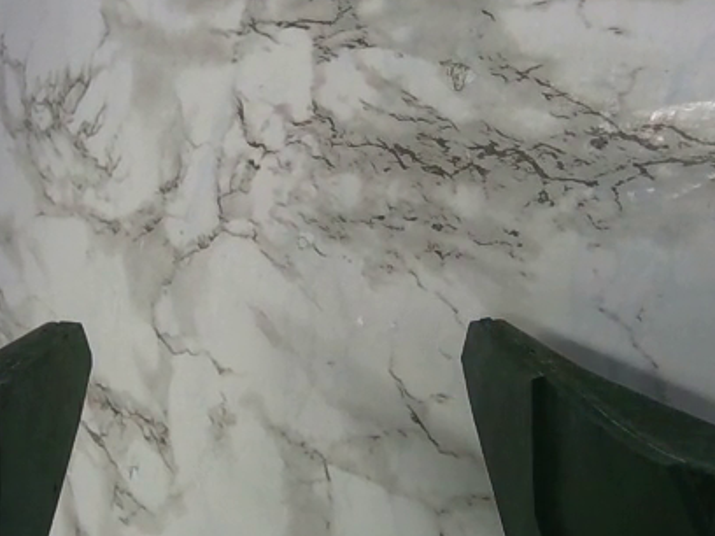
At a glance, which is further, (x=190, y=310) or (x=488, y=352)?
(x=190, y=310)

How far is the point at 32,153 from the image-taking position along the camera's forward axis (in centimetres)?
37.4

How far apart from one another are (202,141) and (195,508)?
13.5cm

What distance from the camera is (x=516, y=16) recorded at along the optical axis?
0.16 m

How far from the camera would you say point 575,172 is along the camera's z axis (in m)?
0.15

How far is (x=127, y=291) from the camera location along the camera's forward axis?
0.29 meters

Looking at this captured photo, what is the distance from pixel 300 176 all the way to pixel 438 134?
5.3 cm

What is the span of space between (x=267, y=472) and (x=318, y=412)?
3.2cm

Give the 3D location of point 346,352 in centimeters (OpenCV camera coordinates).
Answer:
(-0.4, 2.4, 19.8)

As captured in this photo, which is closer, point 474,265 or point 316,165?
point 474,265

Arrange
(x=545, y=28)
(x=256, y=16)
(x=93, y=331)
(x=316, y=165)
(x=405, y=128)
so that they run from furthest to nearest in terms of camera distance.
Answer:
(x=93, y=331), (x=256, y=16), (x=316, y=165), (x=405, y=128), (x=545, y=28)

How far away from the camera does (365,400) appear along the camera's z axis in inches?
7.58

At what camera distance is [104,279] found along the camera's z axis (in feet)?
1.00

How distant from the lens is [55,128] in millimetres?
353

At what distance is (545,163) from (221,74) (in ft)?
0.45

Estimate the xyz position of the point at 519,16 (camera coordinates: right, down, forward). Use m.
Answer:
(0.038, -0.059, 0.162)

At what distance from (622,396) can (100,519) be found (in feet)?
0.88

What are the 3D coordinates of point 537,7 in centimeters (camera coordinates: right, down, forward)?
(4.1, -6.0, 15.9)

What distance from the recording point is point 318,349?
206 mm

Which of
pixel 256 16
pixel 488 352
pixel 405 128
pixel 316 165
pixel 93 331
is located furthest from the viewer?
pixel 93 331

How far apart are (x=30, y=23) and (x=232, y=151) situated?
230 mm

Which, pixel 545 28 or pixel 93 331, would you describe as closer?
pixel 545 28

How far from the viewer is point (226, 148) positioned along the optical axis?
0.24 meters
